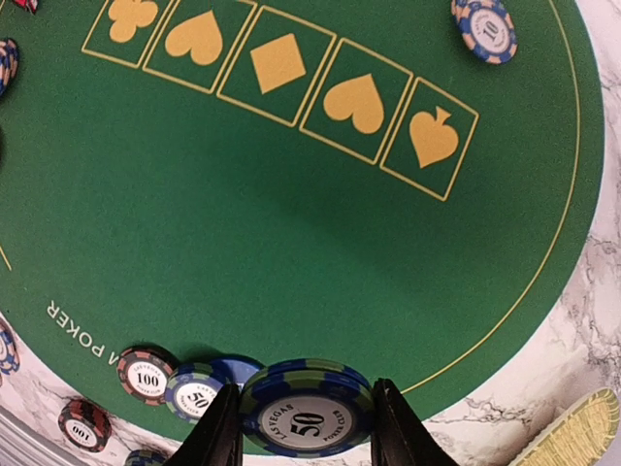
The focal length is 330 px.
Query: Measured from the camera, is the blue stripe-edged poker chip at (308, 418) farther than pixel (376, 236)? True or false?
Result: False
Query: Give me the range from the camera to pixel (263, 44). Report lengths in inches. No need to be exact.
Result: Roughly 6 inches.
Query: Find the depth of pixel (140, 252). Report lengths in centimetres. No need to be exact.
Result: Depth: 17 centimetres.
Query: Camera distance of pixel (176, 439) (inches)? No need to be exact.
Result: 7 inches.
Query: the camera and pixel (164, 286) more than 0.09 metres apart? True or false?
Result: True
